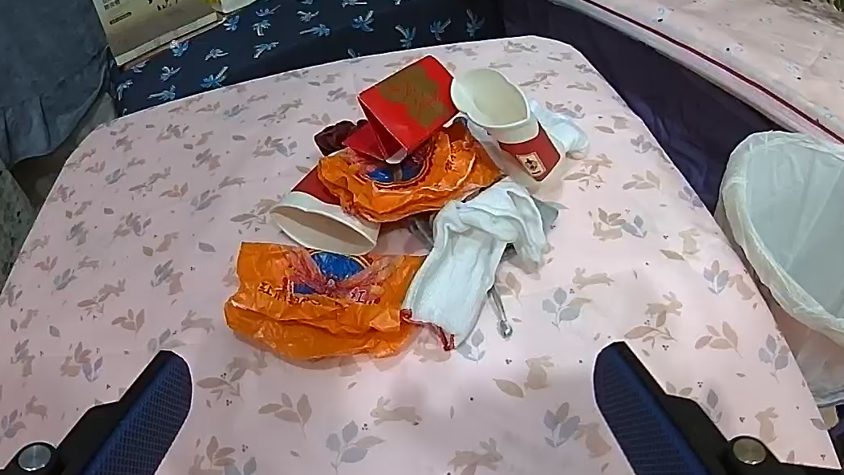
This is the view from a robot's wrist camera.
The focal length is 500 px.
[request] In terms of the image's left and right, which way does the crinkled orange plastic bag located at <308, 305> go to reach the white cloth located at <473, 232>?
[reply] right
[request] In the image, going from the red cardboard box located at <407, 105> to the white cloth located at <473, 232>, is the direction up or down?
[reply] down
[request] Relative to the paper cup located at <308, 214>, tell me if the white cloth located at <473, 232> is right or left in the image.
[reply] right
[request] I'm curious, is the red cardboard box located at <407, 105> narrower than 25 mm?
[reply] no
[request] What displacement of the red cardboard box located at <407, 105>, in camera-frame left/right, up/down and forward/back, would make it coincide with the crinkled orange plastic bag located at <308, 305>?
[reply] left: 68 mm, down: 141 mm and back: 26 mm
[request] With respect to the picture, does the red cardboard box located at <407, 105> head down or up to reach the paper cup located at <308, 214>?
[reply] down
